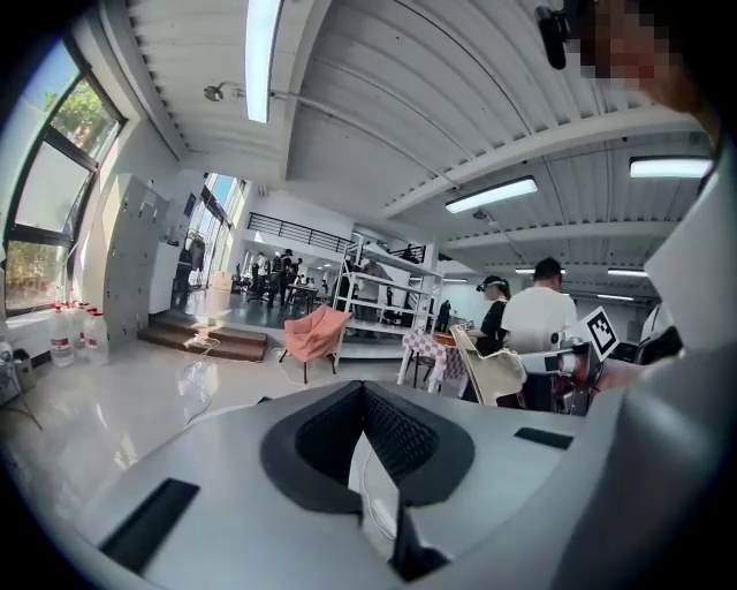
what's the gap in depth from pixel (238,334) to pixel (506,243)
Approximately 0.94 metres.

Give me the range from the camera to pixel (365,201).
Approximately 3.04 metres.

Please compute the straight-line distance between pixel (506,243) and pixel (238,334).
Approximately 5.30 metres.

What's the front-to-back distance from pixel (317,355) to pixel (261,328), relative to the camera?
Approximately 0.61 metres.

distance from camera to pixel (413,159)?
Approximately 1.76 metres.

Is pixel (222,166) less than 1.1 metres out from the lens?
No.

